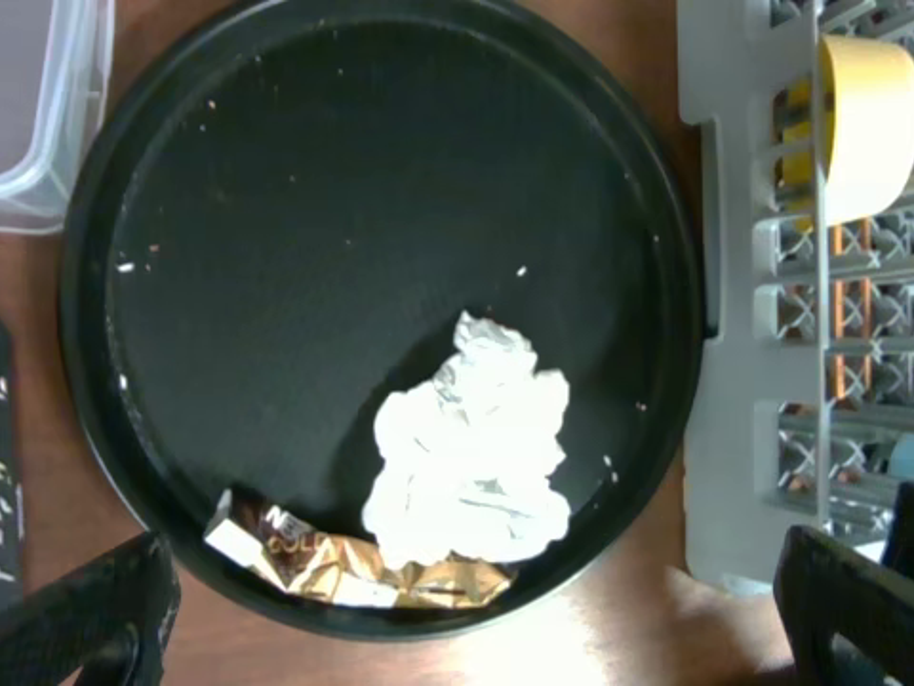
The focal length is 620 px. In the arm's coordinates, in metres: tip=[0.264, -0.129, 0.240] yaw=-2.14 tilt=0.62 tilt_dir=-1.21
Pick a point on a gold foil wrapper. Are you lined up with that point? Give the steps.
Gold foil wrapper: pixel (320, 564)
Going straight down, the gripper lands at: (293, 419)
Offset right in the image ≈ 0.013 m
Offset up in the image ≈ -0.072 m
Image right, in the arm's axes = (cos(yaw), sin(yaw)) = (cos(-2.14), sin(-2.14)) = (-0.539, -0.842)
Image up, in the arm's axes = (-sin(yaw), cos(yaw)) = (0.842, -0.539)
Move = offset right × image right + offset up × image up = 0.013 × (-0.539, -0.842) + (-0.072) × (0.842, -0.539) = (-0.068, 0.028) m
Goal = tip + move = (0.264, -0.129) + (-0.068, 0.028) = (0.196, -0.101) m
Length of the move = √((-0.068)² + 0.028²) = 0.074 m
Lined up (within 0.02 m)? 0.074 ≥ 0.02, so no
